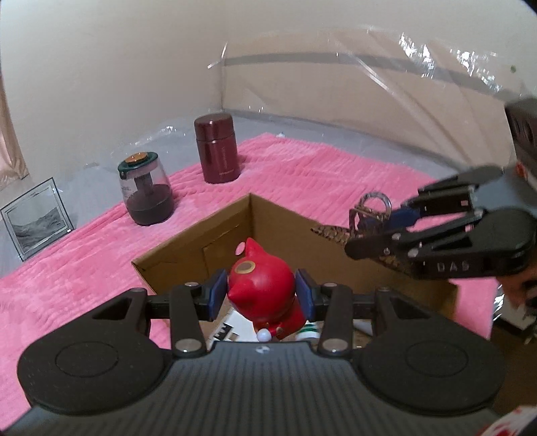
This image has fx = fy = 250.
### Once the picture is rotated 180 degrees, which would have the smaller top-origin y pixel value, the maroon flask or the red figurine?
the red figurine

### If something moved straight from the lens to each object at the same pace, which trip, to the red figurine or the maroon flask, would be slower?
the maroon flask

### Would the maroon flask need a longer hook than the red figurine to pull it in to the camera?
yes

